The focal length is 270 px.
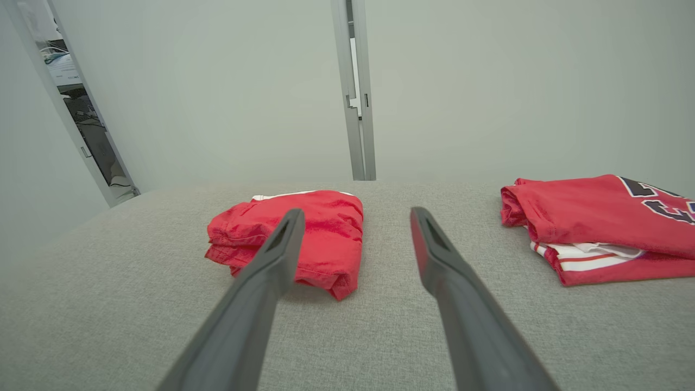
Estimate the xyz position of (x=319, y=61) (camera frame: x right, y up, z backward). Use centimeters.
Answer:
(-8.1, 36.7, -74.1)

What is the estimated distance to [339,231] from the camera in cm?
31.5

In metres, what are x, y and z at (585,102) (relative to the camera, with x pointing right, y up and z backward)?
(0.573, 0.221, -0.631)

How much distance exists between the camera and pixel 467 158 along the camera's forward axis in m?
0.762

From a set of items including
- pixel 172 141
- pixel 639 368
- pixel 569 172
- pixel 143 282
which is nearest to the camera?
pixel 639 368

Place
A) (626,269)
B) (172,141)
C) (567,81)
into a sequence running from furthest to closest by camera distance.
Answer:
1. (172,141)
2. (567,81)
3. (626,269)

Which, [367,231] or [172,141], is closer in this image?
[367,231]

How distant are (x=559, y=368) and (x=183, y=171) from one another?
1.202 m

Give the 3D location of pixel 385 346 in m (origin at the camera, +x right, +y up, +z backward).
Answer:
(0.031, -0.129, -0.225)

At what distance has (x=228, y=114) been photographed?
0.883 meters

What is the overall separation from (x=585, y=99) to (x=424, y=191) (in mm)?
523

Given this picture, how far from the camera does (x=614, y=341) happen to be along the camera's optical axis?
203 millimetres

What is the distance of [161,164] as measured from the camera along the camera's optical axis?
41.75 inches

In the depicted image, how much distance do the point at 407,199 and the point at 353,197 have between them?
4.15 inches

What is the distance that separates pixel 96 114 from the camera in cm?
100.2

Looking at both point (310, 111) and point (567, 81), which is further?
point (310, 111)

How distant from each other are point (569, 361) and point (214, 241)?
0.321 m

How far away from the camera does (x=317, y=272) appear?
247mm

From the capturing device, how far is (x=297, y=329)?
9.75 inches

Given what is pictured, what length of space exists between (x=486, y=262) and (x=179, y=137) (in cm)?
107.3

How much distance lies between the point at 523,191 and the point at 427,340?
0.777ft

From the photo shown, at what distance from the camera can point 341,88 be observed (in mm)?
760

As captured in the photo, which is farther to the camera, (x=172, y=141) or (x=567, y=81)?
(x=172, y=141)
